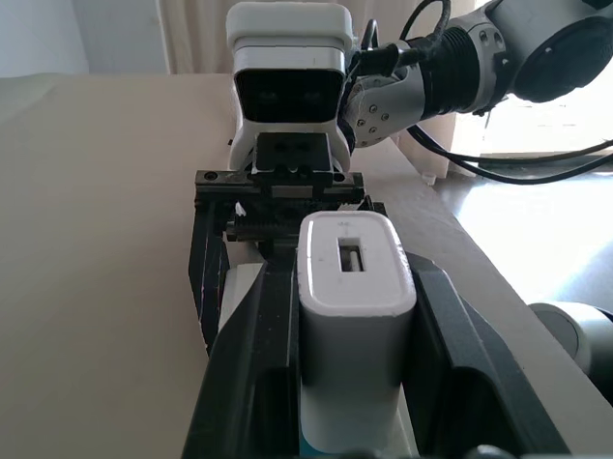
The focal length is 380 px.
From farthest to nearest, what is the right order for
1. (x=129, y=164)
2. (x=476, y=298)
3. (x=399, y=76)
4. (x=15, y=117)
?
(x=15, y=117) → (x=129, y=164) → (x=399, y=76) → (x=476, y=298)

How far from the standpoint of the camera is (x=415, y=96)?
0.864 feet

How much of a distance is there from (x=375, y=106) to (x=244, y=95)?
0.439 ft

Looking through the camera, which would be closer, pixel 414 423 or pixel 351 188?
pixel 414 423

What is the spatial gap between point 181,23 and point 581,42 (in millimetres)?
1074

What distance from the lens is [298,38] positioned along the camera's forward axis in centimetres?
13.3

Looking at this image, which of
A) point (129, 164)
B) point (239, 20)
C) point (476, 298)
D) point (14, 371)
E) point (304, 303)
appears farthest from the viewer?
point (129, 164)

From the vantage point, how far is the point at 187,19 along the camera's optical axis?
3.471ft

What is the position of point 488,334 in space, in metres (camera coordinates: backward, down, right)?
(-0.066, 0.018, 0.032)

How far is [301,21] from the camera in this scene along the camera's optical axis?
131 millimetres

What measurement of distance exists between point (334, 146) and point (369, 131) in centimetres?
8.9

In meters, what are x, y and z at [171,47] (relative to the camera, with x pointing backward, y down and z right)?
(-1.096, -0.525, -0.388)

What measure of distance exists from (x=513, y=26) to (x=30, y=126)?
47.1cm

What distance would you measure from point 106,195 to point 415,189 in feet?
0.774

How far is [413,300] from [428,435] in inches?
0.95

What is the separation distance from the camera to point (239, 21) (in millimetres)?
130

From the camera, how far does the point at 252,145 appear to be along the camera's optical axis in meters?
0.208

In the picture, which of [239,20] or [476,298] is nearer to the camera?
[239,20]

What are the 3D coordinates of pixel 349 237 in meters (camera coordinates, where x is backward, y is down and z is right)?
(-0.085, 0.002, 0.010)

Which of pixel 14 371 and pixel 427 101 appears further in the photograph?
pixel 427 101

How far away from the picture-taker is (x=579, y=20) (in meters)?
0.234

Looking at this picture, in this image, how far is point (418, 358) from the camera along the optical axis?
0.071 metres

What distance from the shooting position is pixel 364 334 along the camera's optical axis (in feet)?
0.233
